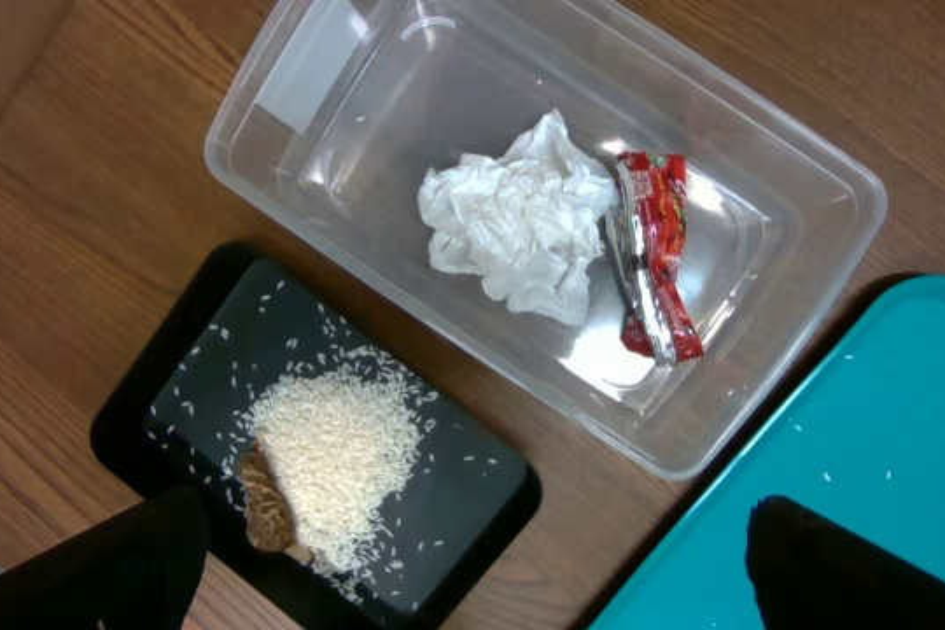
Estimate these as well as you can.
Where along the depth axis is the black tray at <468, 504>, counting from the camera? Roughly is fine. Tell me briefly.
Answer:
The black tray at <468, 504> is at a depth of 16 inches.
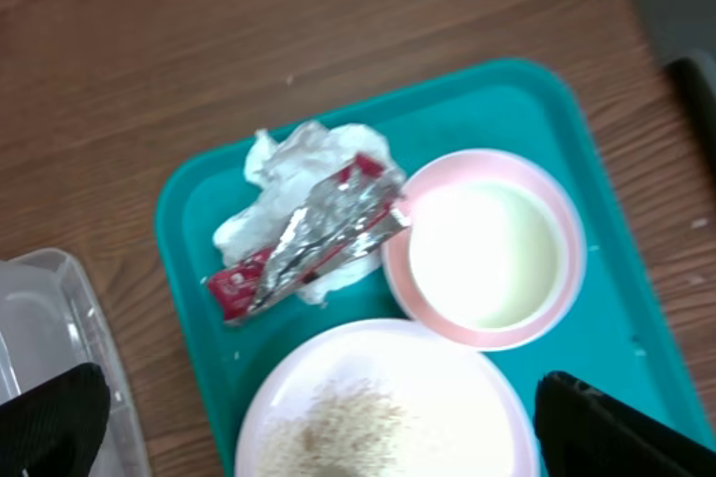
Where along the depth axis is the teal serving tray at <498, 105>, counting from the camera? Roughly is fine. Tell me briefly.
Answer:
The teal serving tray at <498, 105> is at a depth of 13 inches.
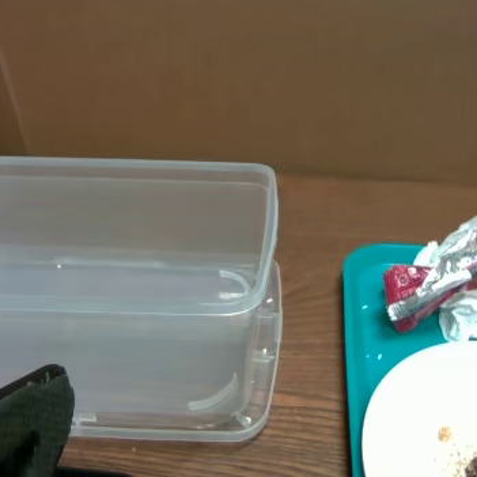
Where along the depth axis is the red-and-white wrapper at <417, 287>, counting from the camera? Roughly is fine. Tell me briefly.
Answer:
The red-and-white wrapper at <417, 287> is at a depth of 13 inches.
